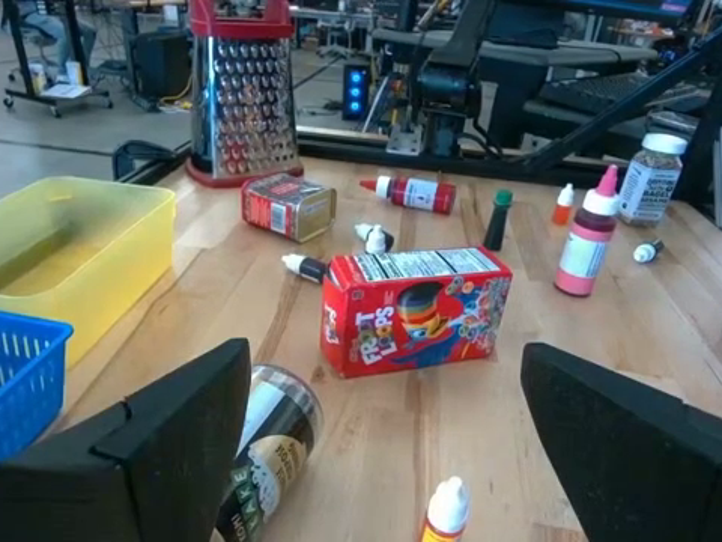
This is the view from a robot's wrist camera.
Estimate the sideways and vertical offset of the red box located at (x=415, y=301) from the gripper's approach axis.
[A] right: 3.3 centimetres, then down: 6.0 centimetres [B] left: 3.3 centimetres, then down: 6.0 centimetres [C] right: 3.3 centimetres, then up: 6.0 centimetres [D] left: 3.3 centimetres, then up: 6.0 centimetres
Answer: [A]
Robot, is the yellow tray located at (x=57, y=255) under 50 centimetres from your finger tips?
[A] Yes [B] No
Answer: [A]
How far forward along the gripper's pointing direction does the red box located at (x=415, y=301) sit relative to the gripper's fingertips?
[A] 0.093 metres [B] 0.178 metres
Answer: [B]
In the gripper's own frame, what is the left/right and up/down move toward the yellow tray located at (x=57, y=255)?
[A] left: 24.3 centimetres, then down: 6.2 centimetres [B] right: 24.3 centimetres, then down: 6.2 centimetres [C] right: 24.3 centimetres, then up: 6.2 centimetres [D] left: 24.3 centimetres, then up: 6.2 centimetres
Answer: [A]
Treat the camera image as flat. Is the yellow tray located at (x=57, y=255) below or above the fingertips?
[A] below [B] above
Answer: [B]
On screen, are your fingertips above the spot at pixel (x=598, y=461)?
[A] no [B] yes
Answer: [B]
